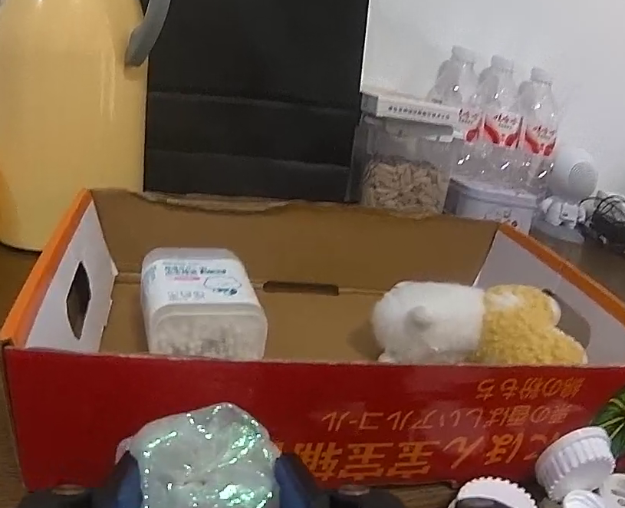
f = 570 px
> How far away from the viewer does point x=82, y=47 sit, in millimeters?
403 mm
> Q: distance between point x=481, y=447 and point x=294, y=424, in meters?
0.09 m
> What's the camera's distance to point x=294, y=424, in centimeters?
21 cm
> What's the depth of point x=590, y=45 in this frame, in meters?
0.76 m
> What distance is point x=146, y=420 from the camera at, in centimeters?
19 cm
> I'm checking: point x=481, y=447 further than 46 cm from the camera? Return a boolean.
false
